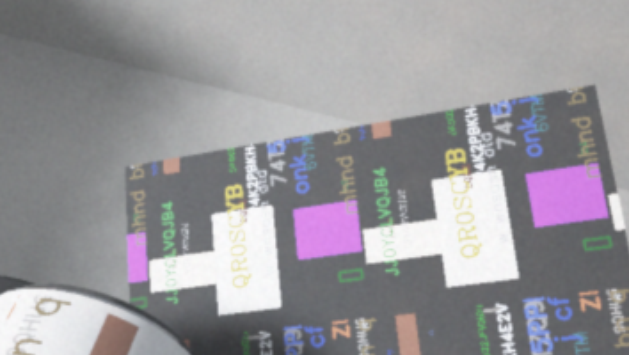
range to the point at (36, 132): 49 centimeters.
depth gap the point at (139, 70) vs the book located at (402, 295): 25 centimeters.
the point at (263, 135) range from camera: 51 centimeters.
the point at (34, 82) distance from viewpoint: 51 centimeters.
the point at (391, 9) depth (from camera): 44 centimeters.
lens-to-point at (114, 274) distance: 44 centimeters.
the point at (564, 20) depth estimate: 42 centimeters.
